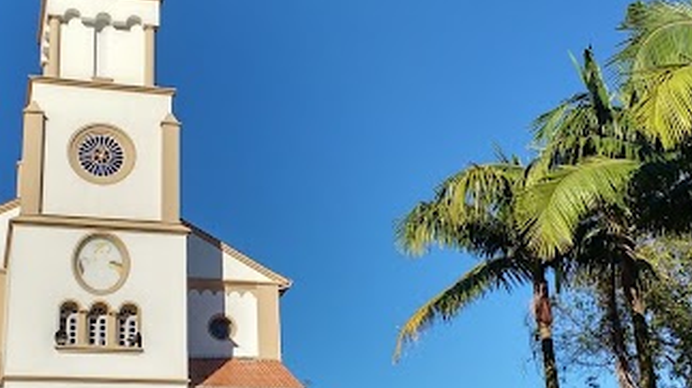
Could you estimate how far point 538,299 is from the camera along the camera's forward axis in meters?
21.4

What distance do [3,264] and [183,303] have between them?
594 cm

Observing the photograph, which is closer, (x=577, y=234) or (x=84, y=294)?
(x=577, y=234)

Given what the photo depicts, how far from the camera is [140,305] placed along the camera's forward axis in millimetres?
28229

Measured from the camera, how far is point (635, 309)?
18.8m

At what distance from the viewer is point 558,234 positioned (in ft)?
48.0

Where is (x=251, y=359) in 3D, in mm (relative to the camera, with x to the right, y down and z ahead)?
(-2922, 5103, 30909)

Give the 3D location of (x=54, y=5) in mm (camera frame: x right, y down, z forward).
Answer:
(-9196, -5942, 31570)

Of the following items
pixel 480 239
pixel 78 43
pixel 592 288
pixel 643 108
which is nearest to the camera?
pixel 643 108

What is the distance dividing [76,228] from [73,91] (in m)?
4.56

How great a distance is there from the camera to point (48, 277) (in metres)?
27.6

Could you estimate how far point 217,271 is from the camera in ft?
104

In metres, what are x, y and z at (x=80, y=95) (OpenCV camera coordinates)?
(-8.06, -2.99, 30.30)

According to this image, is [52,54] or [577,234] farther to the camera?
[52,54]

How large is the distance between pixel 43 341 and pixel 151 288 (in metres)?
3.35

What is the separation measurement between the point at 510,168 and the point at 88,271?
13056 millimetres

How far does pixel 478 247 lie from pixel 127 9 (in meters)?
16.0

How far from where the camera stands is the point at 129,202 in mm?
29473

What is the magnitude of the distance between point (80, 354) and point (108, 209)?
175 inches

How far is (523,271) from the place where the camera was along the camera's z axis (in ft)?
71.6

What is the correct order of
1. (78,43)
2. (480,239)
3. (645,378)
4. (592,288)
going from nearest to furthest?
1. (645,378)
2. (480,239)
3. (592,288)
4. (78,43)

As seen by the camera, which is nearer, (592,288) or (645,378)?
(645,378)

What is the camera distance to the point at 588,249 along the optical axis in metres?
20.3
